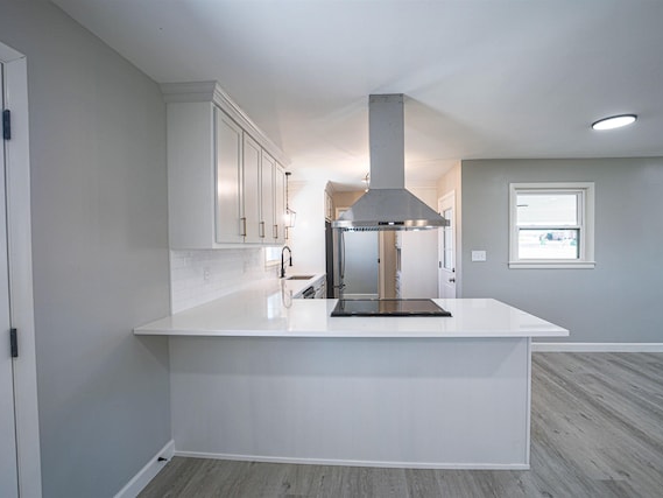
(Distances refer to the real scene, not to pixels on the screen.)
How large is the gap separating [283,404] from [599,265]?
4.07 metres

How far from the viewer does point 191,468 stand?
1.91 m

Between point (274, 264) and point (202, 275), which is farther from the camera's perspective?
point (274, 264)

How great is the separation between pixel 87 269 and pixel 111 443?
890 millimetres

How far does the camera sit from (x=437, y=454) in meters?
1.84

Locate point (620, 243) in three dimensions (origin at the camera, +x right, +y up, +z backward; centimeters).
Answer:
(356, 7, -361)

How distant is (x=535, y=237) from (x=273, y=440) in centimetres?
375

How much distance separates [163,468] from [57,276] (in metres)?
1.37

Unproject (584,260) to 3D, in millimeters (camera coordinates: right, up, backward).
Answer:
(3152, -143, -3671)

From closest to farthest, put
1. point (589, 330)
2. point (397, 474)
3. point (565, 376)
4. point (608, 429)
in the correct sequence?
point (397, 474), point (608, 429), point (565, 376), point (589, 330)

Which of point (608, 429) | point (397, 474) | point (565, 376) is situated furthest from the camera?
point (565, 376)

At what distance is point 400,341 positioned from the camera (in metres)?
1.82

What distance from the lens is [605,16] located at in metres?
1.34

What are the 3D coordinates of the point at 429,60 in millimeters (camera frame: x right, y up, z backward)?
(546, 1047, -1667)

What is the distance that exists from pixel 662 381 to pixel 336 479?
3390 millimetres

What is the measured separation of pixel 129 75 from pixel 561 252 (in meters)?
4.61

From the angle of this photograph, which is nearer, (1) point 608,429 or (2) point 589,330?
(1) point 608,429

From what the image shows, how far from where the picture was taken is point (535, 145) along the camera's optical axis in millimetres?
3166

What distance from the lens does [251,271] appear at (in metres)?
3.39

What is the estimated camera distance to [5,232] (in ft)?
3.81

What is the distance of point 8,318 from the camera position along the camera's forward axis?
3.84 ft

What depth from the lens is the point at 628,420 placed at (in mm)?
2273

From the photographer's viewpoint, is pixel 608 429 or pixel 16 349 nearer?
pixel 16 349
